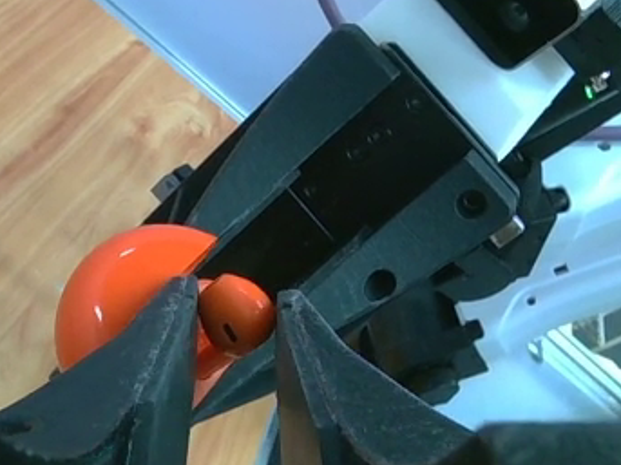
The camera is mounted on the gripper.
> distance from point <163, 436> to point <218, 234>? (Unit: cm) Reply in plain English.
It comes to 8.3 centimetres.
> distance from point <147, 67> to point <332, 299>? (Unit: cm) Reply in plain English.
It comes to 51.2 centimetres.
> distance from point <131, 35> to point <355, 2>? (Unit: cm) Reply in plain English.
It comes to 22.3 centimetres.
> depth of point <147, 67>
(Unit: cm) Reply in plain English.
I'd say 64.7 centimetres.
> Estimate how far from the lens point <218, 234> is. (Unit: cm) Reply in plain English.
18.5 centimetres or so.
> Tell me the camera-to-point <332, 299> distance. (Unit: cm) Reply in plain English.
Roughly 19.1 centimetres from the viewpoint.
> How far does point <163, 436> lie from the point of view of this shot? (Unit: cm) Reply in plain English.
I'd estimate 10.8 centimetres.
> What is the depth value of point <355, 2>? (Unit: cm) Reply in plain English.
I'd estimate 69.9 centimetres.
